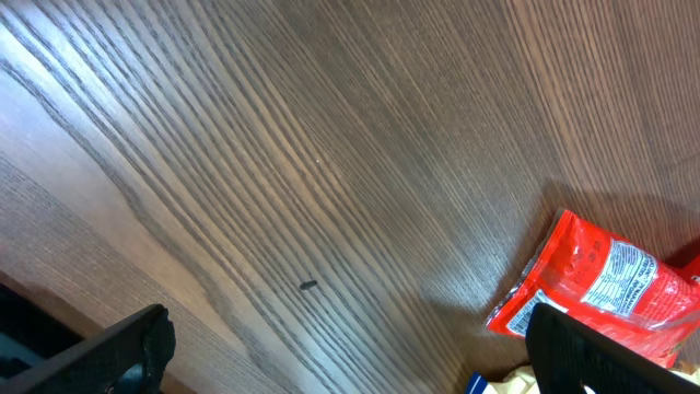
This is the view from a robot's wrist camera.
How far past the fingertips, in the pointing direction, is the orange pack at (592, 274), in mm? 121 mm
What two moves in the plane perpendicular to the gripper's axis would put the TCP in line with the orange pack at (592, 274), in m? right by 0.164 m, then down by 0.079 m
